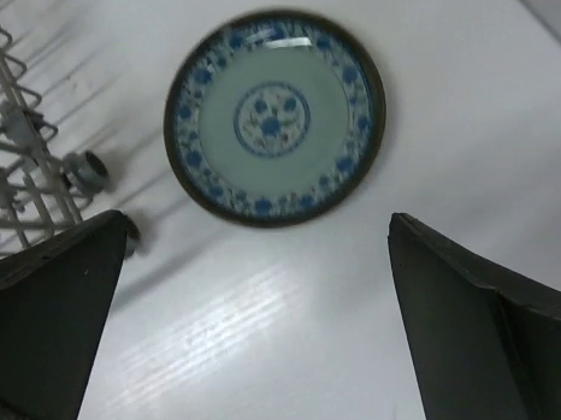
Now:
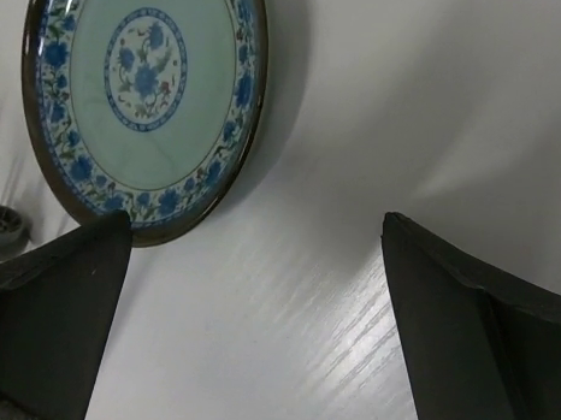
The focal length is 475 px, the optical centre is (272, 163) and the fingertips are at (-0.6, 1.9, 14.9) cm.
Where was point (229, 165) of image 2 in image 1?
[323, 201]
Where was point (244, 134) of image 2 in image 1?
[340, 188]
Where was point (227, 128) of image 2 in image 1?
[323, 179]
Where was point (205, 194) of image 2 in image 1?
[298, 211]
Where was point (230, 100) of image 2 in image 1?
[330, 165]
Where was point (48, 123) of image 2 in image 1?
[178, 118]
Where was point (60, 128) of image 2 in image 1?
[185, 124]
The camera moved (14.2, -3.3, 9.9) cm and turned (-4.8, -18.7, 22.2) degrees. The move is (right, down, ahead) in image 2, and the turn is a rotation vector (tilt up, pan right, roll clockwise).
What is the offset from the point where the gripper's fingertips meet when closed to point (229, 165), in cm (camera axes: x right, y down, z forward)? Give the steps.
Same point in image 1: (323, 201)
Lens distortion: small
Without the rotation = (323, 201) rotated by (4.8, 18.7, -22.2) degrees = (492, 107)
Disparity in x = 492 - 229 = 263 px
Pixels from centre = 492 - 272 = 220 px
Depth = (focal length * move right - pixels from centre * move ahead) / disparity = (475 * 14.2 - 220 * 9.9) / 263 = (6745 - 2178) / 263 = 4567 / 263 = 17.4 cm
Right of the camera = (x - centre x) * depth / focal length = (229 - 272) * 17.4 / 475 = -1.6 cm
Down from the camera = (y - centre y) * depth / focal length = (165 - 163) * 17.4 / 475 = 0.1 cm
From the fingertips = (right, down, depth) - fingertips = (-1.6, 0.1, 17.4) - (-0.6, 1.9, 14.9) = (-1.0, -1.8, 2.5) cm
Between the fingers? no
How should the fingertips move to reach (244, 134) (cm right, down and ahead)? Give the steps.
Same point in image 1: (340, 188)
Lens distortion: small
Without the rotation = (340, 188) rotated by (4.8, 18.7, -22.2) degrees = (506, 87)
Disparity in x = 506 - 244 = 262 px
Pixels from centre = 506 - 272 = 234 px
Depth = (focal length * move right - pixels from centre * move ahead) / disparity = (475 * 14.2 - 234 * 9.9) / 262 = (6745 - 2316.6) / 262 = 4428.4 / 262 = 16.9 cm
Right of the camera = (x - centre x) * depth / focal length = (244 - 272) * 16.9 / 475 = -1.0 cm
Down from the camera = (y - centre y) * depth / focal length = (134 - 163) * 16.9 / 475 = -1.0 cm
From the fingertips = (right, down, depth) - fingertips = (-1.0, -1.0, 16.9) - (-0.6, 1.9, 14.9) = (-0.4, -2.9, 2.0) cm
Between the fingers? no
